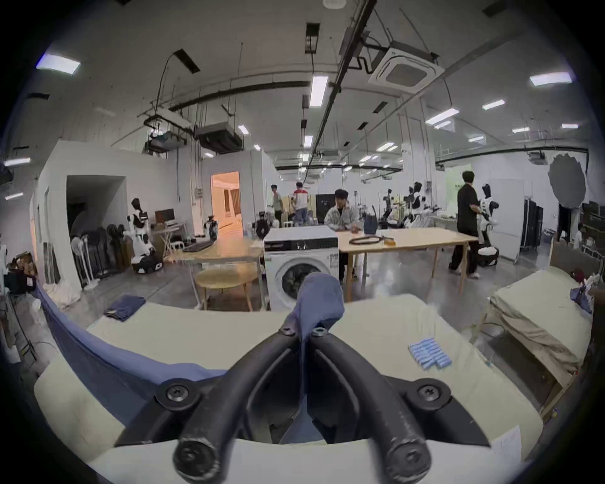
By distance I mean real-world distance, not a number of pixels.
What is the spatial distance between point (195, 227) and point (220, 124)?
11.456 ft

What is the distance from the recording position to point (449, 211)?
149.20 inches

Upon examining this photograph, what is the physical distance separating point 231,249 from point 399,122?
751.8 centimetres

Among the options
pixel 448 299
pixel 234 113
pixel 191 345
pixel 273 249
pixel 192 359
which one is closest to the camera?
pixel 192 359

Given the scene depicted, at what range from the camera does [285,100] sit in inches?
215.56

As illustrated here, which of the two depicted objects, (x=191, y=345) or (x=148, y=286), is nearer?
(x=191, y=345)

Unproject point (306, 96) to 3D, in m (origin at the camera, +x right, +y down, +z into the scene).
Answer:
(0.150, -5.554, 5.395)

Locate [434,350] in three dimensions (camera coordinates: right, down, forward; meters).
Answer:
(0.529, 0.433, 0.501)

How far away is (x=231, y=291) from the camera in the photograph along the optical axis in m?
2.213

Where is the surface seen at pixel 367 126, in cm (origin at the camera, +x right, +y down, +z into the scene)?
(342.4, -607.0, 772.5)

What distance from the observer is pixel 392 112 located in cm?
466.8

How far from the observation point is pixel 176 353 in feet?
1.799

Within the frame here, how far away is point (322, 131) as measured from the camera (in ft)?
18.903

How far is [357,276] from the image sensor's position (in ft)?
9.064

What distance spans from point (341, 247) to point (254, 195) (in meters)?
5.365

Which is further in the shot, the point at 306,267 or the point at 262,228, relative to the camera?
the point at 262,228

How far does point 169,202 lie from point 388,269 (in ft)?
21.774

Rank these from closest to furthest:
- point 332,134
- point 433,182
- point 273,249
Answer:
point 273,249 → point 433,182 → point 332,134

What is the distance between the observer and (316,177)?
27.113 feet

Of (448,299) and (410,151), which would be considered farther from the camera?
(410,151)

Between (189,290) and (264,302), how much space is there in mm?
1403

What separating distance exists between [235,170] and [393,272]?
19.387 ft

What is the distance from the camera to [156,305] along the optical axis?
88.1 cm
